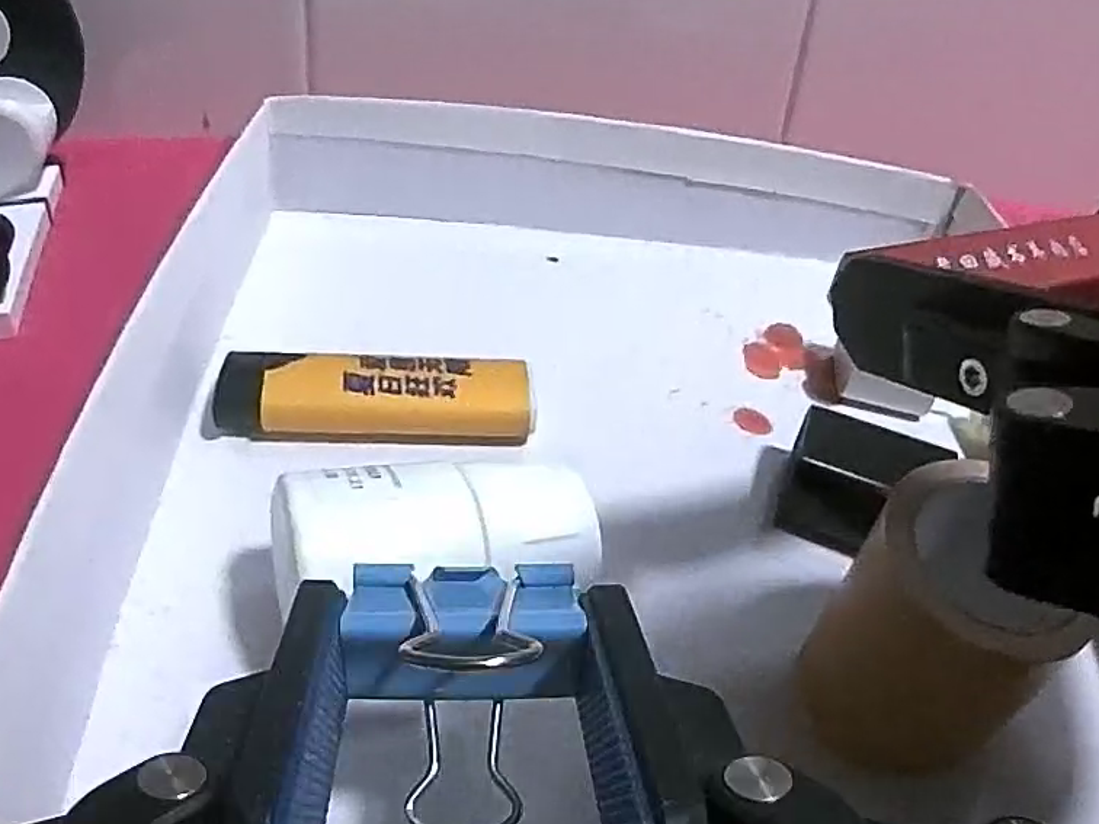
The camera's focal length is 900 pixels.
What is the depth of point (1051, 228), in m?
0.146
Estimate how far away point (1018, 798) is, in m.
0.151
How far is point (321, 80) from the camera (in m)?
0.323
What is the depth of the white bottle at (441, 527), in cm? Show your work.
Physical size ≈ 6.0 cm
Opposite edges: (274, 544), (596, 512)
Apparent size = sqrt((596 - 274)^2 + (544 - 512)^2) = 324 px
Depth = focal length * physical size / apparent size = 900 * 6.0 / 324 = 16.7 cm
